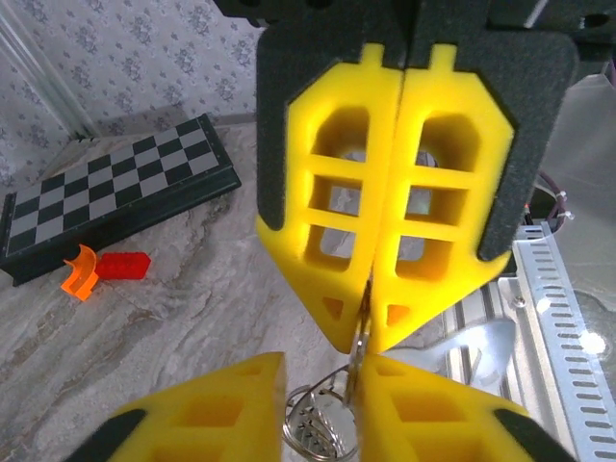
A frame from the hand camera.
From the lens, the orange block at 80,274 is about 503 millimeters away.
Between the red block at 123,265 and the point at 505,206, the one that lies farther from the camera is the red block at 123,265.
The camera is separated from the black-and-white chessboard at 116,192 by 566 millimeters.
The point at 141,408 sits 65 millimeters from the camera.
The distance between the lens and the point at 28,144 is 736 millimeters.
